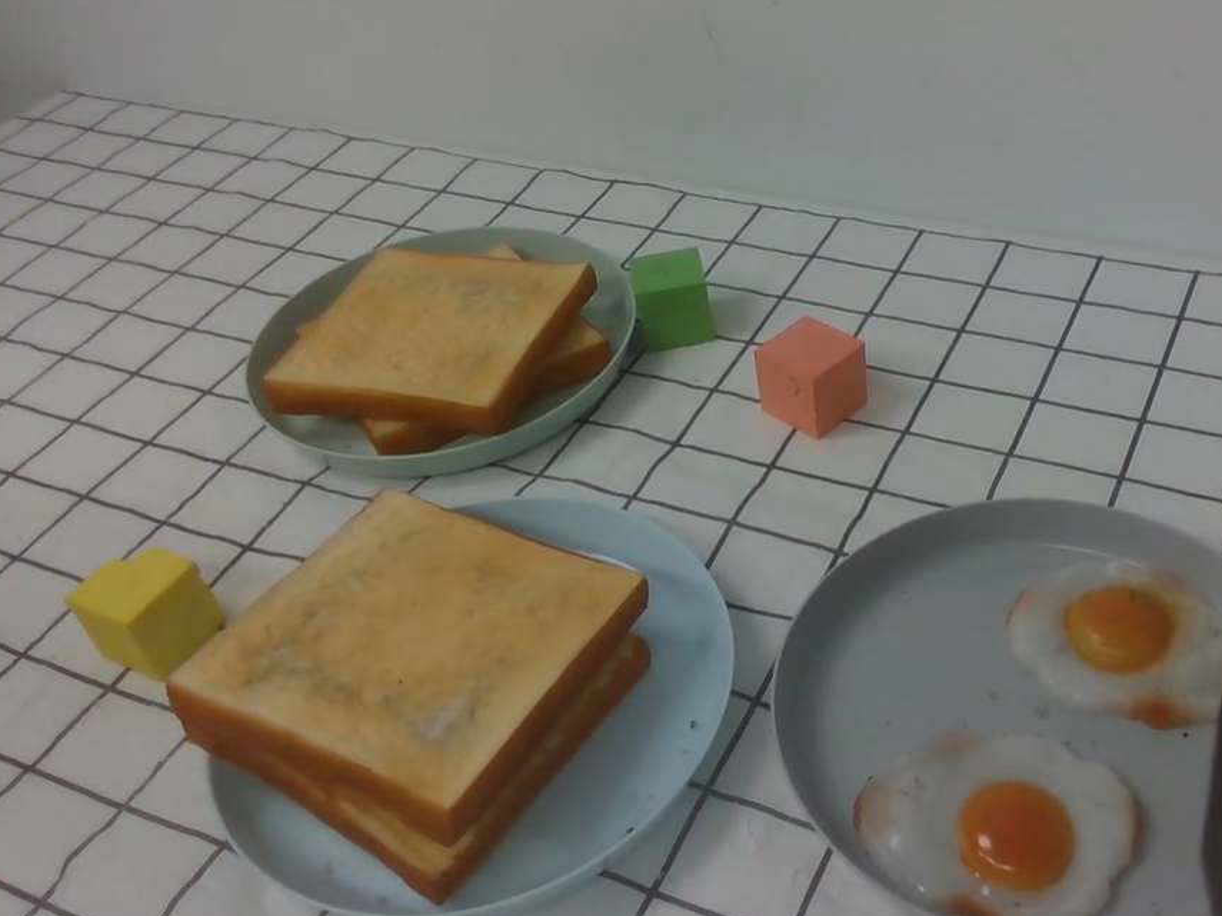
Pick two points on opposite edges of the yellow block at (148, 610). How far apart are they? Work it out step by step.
True span ≈ 5.0 cm
Opposite edges: (99, 649), (197, 573)
Apparent span = √((197 − 99)² + (649 − 573)²) = 124 px
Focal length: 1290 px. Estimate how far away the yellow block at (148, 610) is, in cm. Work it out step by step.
Distance from the camera = focal length × true span / apparent span = 1290 × 5.0 / 124 = 52.0 cm
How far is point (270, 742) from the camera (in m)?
0.429
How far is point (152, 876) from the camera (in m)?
0.450
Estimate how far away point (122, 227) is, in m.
0.817
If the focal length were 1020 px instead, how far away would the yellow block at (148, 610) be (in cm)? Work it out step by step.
Distance from the camera = focal length × true span / apparent span = 1020 × 5.0 / 124 = 41.1 cm
